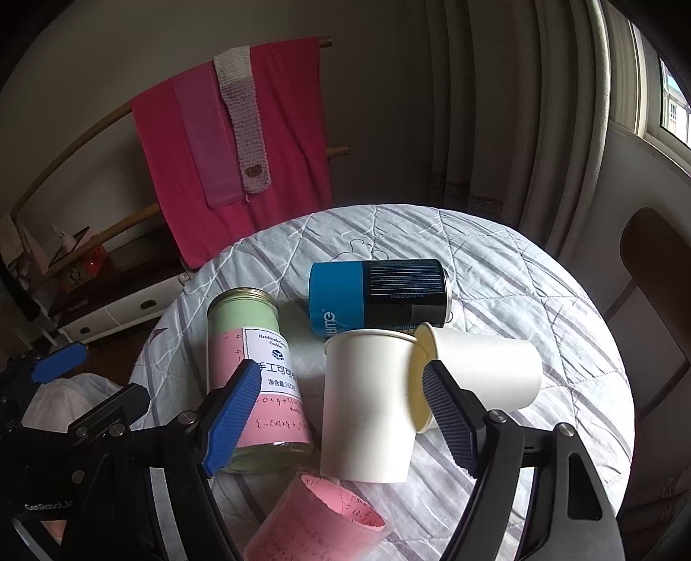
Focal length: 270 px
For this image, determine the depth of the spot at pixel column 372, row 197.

The spot at pixel column 372, row 197 sits about 134.1 cm away.

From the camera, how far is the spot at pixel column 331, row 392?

15.3 cm from the camera.

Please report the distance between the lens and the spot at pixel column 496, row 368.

Depth: 14.1 cm.

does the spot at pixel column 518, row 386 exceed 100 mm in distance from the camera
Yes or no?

yes

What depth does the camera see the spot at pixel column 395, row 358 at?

Depth: 14.7 cm.

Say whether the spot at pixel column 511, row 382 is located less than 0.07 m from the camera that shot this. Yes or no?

no

